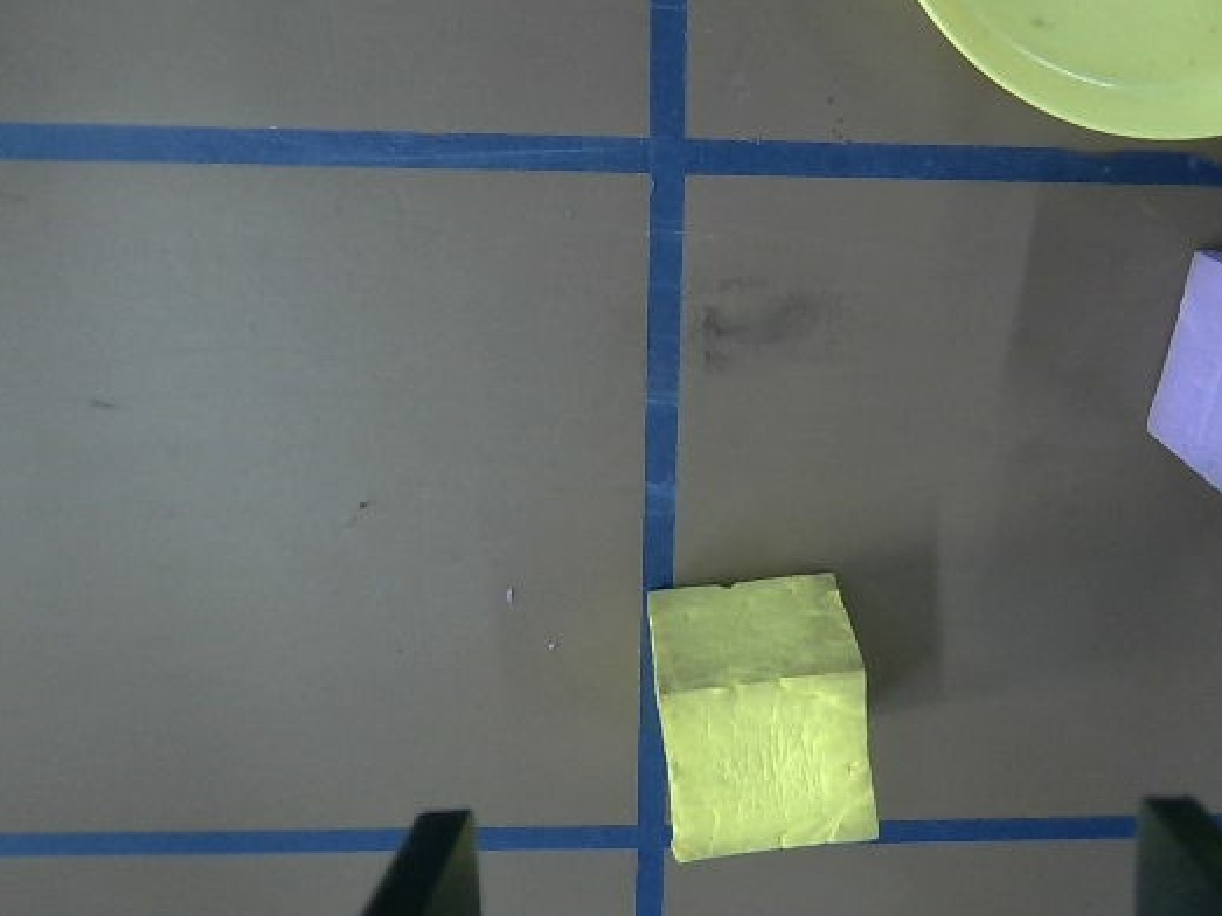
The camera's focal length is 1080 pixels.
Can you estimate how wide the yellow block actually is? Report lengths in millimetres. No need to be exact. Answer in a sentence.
The yellow block is roughly 58 mm across.
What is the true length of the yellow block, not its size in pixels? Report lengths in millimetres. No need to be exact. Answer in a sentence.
The maximum extent of the yellow block is roughly 82 mm.
